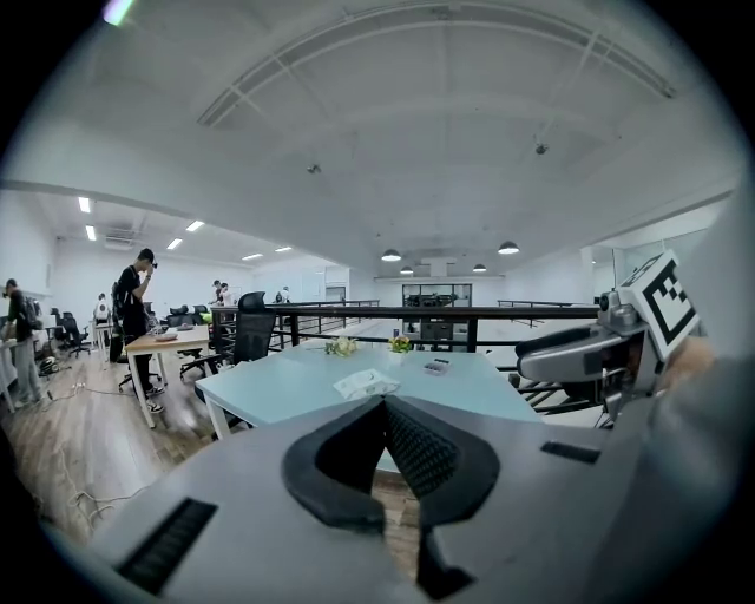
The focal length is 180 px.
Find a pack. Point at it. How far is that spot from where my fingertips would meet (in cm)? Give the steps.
Where the fingertips would meet: pixel (392, 387), depth ≈ 11.0 cm
Pack: pixel (366, 382), depth ≈ 56.1 cm
Forward = object depth - fingertip depth = 56.1 - 11.0 = 45.1 cm
Right of the fingertips ≈ -5.5 cm
Down from the fingertips ≈ 20.4 cm
Straight-line distance = √(forward² + right² + down²) = √(45.1² + (-5.5)² + 20.4²) = 49.8 cm
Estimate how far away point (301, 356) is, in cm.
91.5
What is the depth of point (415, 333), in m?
7.82
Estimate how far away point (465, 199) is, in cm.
342.1
